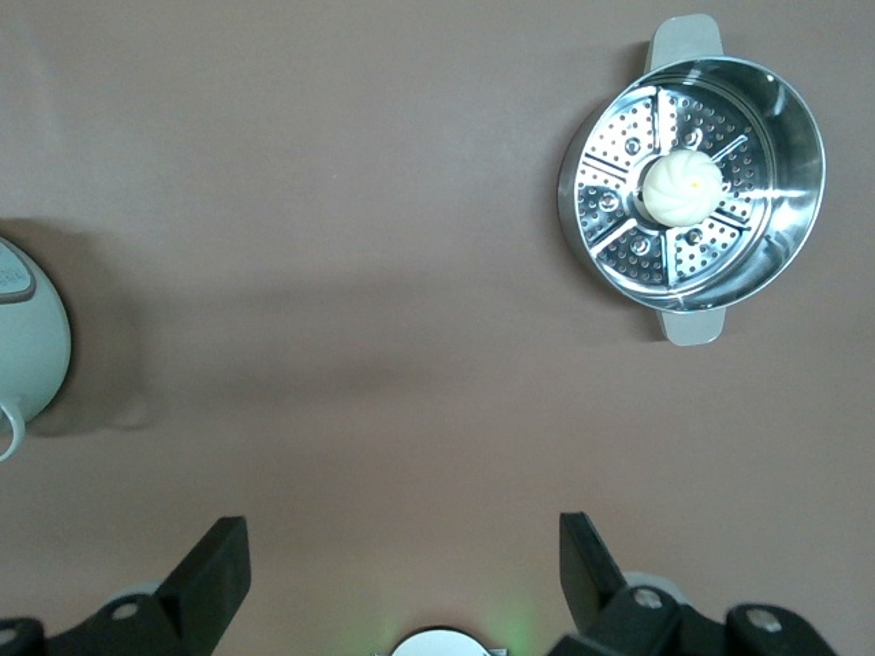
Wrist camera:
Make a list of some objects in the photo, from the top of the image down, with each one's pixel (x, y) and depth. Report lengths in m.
metal steamer pot: [697, 185], 0.524 m
white ball: [682, 187], 0.527 m

